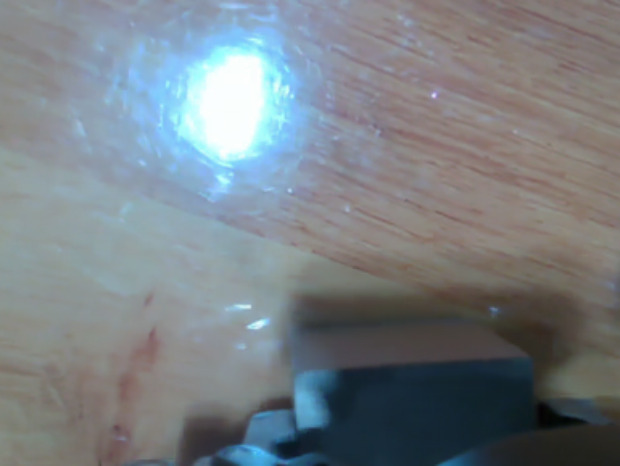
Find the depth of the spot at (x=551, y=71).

Around 9.6 inches.

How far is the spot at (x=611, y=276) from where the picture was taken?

Roughly 9.8 inches.

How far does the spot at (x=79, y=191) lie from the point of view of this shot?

Looks like 9.3 inches.

